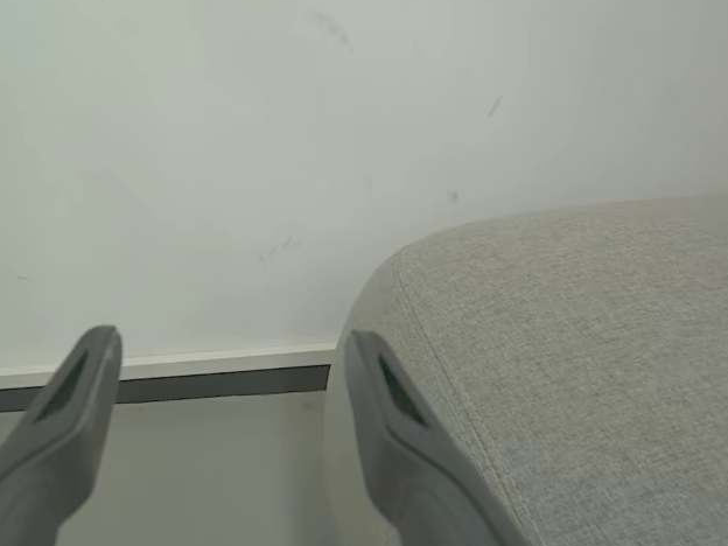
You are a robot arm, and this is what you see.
Would you say point (x=252, y=222) lies more than 1000mm from where the camera is?
Answer: no
What distance is point (x=463, y=83) from the camera at (millimeters)?
Answer: 583mm
What's the range from the camera to point (x=299, y=29) (millimeters)?
Answer: 525mm
What depth does the camera see point (x=697, y=544) at (millimeters)?
Answer: 188mm
I need the actual distance from point (x=299, y=29) to point (x=543, y=85), not the on-screen one. (in millimeters)
Answer: 243mm
depth of point (x=543, y=85)
(in millimeters)
Answer: 602mm
